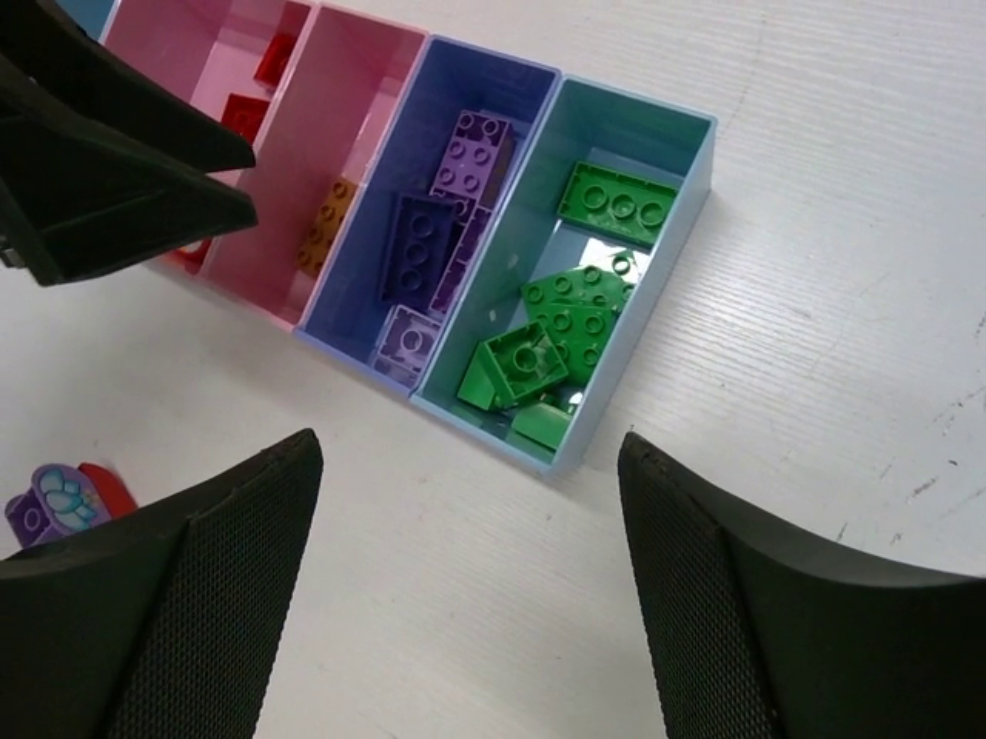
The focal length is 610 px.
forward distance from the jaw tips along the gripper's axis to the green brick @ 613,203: 195 millimeters
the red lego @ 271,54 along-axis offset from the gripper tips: 325 millimeters
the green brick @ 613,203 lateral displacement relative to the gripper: right by 69 millimeters
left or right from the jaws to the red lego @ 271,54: left
